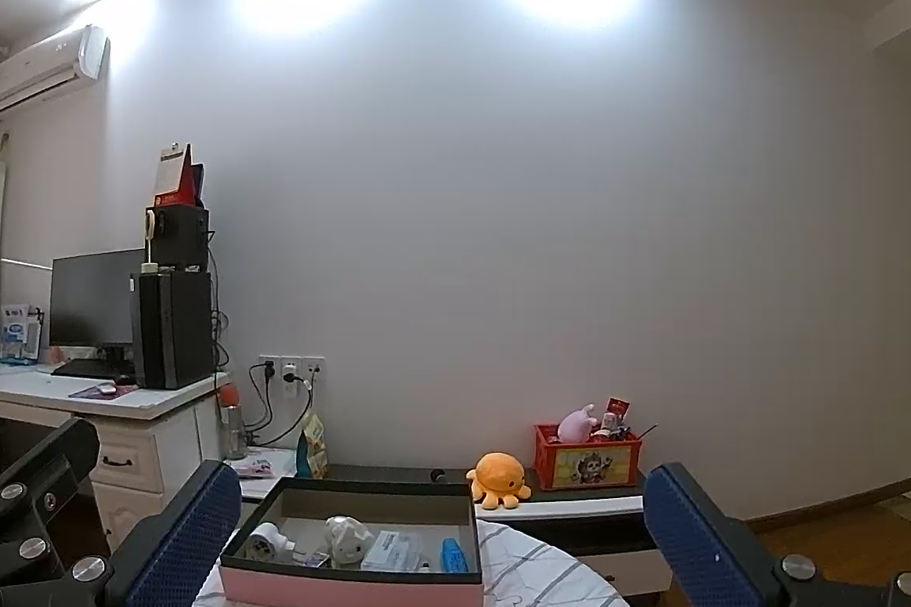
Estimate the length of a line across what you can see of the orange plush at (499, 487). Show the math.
True span ≈ 17.0 cm
Endpoints: (489, 453), (506, 508)
Apparent span = √((506 - 489)² + (508 - 453)²) = 58 px
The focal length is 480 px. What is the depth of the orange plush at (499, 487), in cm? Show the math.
Depth = focal length · true span / apparent span = 480 · 17.0 / 58 = 140.7 cm
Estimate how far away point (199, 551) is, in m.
0.084
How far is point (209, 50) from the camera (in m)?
1.556
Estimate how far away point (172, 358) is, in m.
1.308
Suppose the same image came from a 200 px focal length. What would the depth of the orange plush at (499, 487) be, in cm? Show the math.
Depth = focal length · true span / apparent span = 200 · 17.0 / 58 = 58.6 cm
